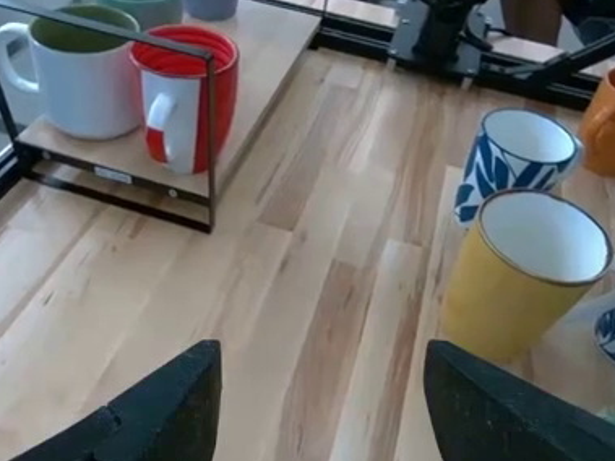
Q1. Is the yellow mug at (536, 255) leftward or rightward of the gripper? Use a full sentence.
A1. To line up with the yellow mug at (536, 255), the gripper must shift right.

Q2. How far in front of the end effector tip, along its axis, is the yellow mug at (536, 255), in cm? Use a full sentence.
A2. The approach-axis offset between the TCP and the yellow mug at (536, 255) is 27.4 cm.

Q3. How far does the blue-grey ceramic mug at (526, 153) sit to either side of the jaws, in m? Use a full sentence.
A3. The off-center distance of the blue-grey ceramic mug at (526, 153) from the gripper centerline is 0.210 m to the right.

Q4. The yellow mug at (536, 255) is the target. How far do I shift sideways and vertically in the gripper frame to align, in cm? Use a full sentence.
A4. Aligning the claw with the yellow mug at (536, 255) in the gripper's frame takes 17.7 cm to the right and 6.5 cm down.

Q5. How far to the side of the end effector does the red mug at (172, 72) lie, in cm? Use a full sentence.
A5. The arm's lateral step to align the jaws with the red mug at (172, 72) is 9.6 cm to the left.

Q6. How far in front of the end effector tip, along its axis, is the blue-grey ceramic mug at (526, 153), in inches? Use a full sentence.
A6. The remaining forward travel before the fingers are even with the blue-grey ceramic mug at (526, 153) is 15.3 in.

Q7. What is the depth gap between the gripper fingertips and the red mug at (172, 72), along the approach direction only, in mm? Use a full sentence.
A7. Measured along the approach axis, the fingertips are short of the red mug at (172, 72) by 335 mm.

